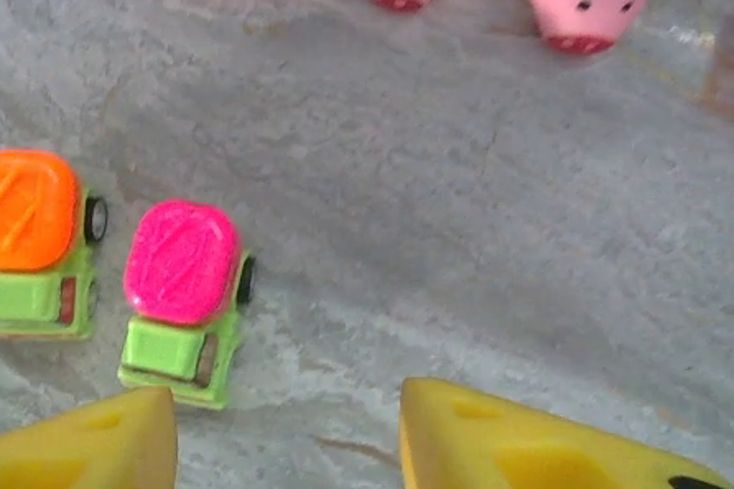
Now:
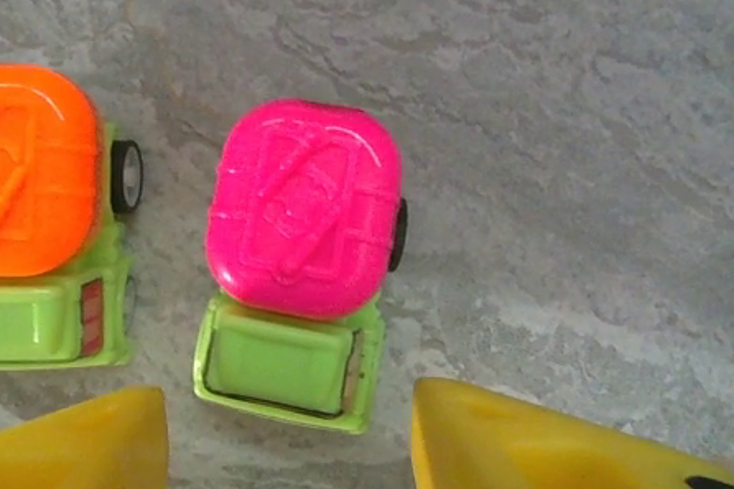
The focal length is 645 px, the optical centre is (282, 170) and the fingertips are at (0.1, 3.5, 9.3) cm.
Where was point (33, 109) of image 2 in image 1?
[41, 175]
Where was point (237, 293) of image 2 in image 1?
[137, 307]
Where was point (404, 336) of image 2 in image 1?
[265, 325]
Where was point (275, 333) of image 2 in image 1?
[159, 331]
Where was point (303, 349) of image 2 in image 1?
[173, 341]
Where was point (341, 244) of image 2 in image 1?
[194, 282]
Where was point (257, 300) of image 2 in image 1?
[147, 311]
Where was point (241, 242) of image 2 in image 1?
[141, 278]
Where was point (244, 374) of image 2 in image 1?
[141, 355]
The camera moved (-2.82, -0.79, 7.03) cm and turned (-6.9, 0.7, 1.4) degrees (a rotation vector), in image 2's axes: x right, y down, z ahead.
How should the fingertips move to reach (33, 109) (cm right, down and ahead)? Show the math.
Same point in image 1: (41, 175)
Lens distortion: small
Corrected for the turn = (41, 175) rotated by (6.9, -0.7, -1.4) degrees = (30, 103)
Parallax in y = 103 − 109 = -6 px, too small to triangulate
Estimated depth ≈ 8.5 cm
Right of the camera = (x − centre x) × depth ÷ focal length = (33 − 282) × 8.5 ÷ 645 = -3.3 cm
Down from the camera = (y − centre y) × depth ÷ focal length = (109 − 170) × 8.5 ÷ 645 = -0.8 cm
Offset = (right, down, depth) − fingertips = (-3.3, -0.8, 8.5) − (0.1, 3.5, 9.3) = (-3.4, -4.3, -0.8) cm
If I closed now, would that point be between the fingertips? no
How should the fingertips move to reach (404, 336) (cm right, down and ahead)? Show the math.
Same point in image 1: (265, 325)
Lens distortion: small
Corrected for the turn = (265, 325) rotated by (6.9, -0.7, -1.4) degrees = (260, 245)
Parallax in x = 260 − 404 = -144 px
Pixels from centre = 260 − 282 = -22 px
Depth = (focal length × move right − pixels from centre × move ahead) ÷ parallax = (645 × (-2.82) − (-22) × 7.03) ÷ (-144) = (-1818.9 − (-154.66)) ÷ (-144) = -1664.24 ÷ (-144) = 11.6 cm
Right of the camera = (x − centre x) × depth ÷ focal length = (404 − 282) × 11.6 ÷ 645 = 2.2 cm
Down from the camera = (y − centre y) × depth ÷ focal length = (336 − 170) × 11.6 ÷ 645 = 3.0 cm
Offset = (right, down, depth) − fingertips = (2.2, 3.0, 11.6) − (0.1, 3.5, 9.3) = (2.1, -0.5, 2.3) cm
If I closed now, would that point be between the fingertips? no
